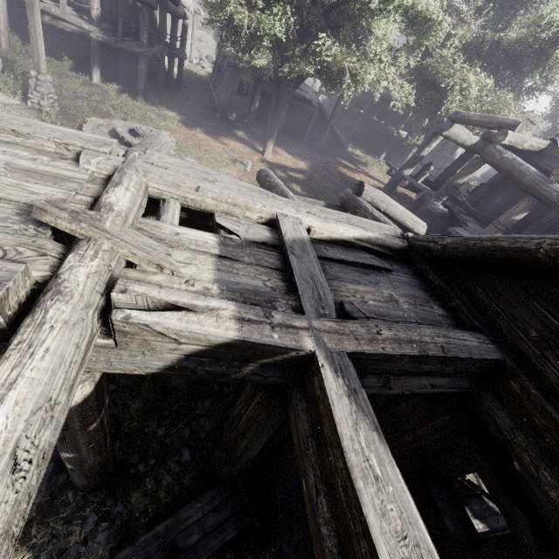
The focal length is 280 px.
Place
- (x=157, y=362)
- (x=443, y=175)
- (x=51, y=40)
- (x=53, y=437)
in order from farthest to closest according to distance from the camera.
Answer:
(x=51, y=40) > (x=443, y=175) > (x=157, y=362) > (x=53, y=437)

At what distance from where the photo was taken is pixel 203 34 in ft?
112

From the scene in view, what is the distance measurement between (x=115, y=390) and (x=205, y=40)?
4243 centimetres

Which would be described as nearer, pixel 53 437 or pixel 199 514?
pixel 53 437

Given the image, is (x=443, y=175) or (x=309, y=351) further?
(x=443, y=175)

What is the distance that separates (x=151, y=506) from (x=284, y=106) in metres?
16.5

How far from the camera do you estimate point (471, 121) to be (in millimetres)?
9750

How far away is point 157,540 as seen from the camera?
407cm

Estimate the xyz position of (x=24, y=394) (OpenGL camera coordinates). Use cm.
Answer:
(-125, -57, -138)

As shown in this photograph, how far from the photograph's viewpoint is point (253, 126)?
794 inches

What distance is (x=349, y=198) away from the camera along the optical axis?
265 inches

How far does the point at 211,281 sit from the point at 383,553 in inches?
86.9

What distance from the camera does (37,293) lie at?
2.02 metres

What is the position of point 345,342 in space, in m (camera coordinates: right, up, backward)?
(0.60, -0.58, -2.56)

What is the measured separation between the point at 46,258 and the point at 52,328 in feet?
2.52

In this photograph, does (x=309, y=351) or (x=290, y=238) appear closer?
(x=309, y=351)

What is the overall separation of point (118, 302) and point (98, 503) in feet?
14.2

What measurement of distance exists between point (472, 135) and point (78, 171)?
13554mm

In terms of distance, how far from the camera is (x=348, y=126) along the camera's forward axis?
102 feet

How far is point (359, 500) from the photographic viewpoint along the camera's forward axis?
5.20 ft

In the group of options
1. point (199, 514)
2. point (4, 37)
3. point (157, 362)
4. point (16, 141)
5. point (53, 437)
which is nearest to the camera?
point (53, 437)

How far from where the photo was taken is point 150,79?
67.1 ft

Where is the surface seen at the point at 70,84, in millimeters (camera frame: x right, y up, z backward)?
(-10876, 10149, -14531)
